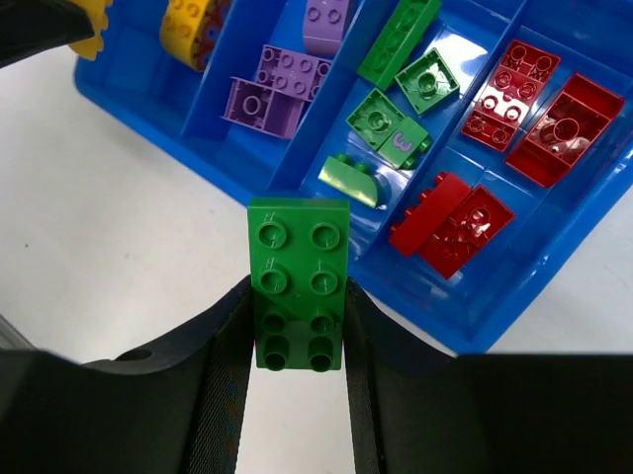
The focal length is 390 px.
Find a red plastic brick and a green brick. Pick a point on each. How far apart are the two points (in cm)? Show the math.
Red plastic brick: pixel (586, 108), depth ≈ 21.5 cm
Green brick: pixel (298, 236), depth ≈ 12.0 cm
Gap across the image ≈ 17.3 cm
Depth gap = 21.5 - 12.0 = 9.5 cm
Distance = √(gap across the image² + depth gap²) = √(17.3² + 9.5²) = 19.7 cm
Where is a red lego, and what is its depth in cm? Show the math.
Position in the image: (422, 217)
Edges: (395, 247), (458, 179)
Span in pixels = √((458 - 395)² + (247 - 179)²) = 93 px
True span ≈ 6.2 cm
Distance from the camera = focal length · true span / span in pixels = 390 · 6.2 / 93 = 26.0 cm
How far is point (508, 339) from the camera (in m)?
0.294
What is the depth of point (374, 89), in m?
0.269
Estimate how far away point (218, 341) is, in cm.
8.8
